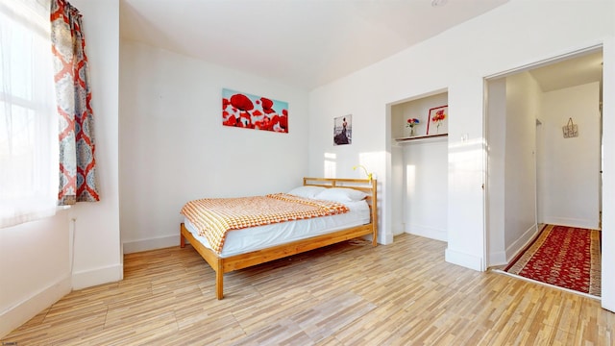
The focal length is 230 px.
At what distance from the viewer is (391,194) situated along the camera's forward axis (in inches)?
138

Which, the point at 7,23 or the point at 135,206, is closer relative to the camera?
the point at 7,23

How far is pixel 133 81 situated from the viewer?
3033mm

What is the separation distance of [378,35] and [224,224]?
281cm

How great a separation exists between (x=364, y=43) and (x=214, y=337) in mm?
3440

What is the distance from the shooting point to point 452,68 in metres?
2.70

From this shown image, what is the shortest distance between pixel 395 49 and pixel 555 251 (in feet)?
11.5

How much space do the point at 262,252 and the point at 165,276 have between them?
3.53ft

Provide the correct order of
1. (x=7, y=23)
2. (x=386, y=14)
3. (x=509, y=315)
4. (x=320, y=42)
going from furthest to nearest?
(x=320, y=42) → (x=386, y=14) → (x=509, y=315) → (x=7, y=23)

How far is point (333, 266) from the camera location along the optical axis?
8.59 feet

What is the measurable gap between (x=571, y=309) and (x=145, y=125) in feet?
15.7

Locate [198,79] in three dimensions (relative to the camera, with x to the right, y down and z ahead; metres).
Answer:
(-1.66, -1.43, 3.47)

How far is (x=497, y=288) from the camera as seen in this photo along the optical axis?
210cm

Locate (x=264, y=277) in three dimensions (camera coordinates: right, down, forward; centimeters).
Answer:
(-44, 108, 235)

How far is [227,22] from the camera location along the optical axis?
2.57 meters

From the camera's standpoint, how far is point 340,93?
4.13 metres

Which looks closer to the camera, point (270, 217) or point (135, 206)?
point (270, 217)

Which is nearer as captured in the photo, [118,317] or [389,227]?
[118,317]

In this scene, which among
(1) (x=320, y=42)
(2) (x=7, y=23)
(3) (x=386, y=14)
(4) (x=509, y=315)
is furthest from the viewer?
(1) (x=320, y=42)

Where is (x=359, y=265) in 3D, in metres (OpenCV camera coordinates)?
(0.61, 1.08, 2.64)

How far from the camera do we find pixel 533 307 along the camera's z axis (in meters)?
1.81

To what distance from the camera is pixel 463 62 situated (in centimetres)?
260

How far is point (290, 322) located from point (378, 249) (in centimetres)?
192
